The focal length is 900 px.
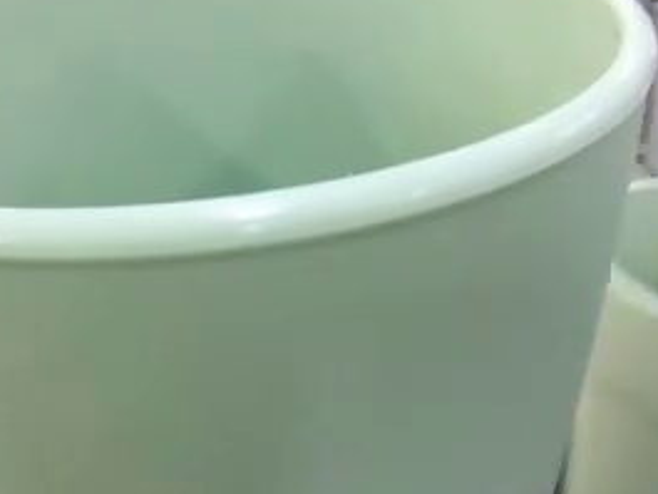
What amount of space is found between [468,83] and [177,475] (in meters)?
0.06

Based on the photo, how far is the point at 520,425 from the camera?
0.07 metres

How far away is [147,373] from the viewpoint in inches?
2.14

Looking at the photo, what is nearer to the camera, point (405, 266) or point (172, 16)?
point (405, 266)

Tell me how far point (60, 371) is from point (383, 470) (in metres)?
0.03

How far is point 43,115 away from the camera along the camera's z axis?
0.353 feet

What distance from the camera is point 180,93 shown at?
0.384 ft

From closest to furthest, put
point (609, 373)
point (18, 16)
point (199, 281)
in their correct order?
point (199, 281) → point (18, 16) → point (609, 373)

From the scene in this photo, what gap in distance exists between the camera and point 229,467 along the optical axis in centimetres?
6.0

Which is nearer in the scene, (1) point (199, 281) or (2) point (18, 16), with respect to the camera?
(1) point (199, 281)

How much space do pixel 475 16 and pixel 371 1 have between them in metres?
0.01

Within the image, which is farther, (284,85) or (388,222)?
(284,85)

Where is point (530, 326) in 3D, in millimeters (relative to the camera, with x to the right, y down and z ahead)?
(15, 6, 65)

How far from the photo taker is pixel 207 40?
0.12 metres

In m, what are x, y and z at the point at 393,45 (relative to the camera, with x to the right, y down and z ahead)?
(0.008, -0.025, 0.111)

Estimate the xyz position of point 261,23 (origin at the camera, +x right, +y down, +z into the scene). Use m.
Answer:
(-0.008, -0.029, 0.115)

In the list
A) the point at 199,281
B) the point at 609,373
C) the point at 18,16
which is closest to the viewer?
the point at 199,281

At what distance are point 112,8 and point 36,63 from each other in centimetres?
1.3

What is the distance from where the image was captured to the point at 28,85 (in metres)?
0.10

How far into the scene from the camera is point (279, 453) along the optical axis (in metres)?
0.06

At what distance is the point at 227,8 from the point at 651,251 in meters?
0.25

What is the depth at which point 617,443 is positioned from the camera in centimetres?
30.5
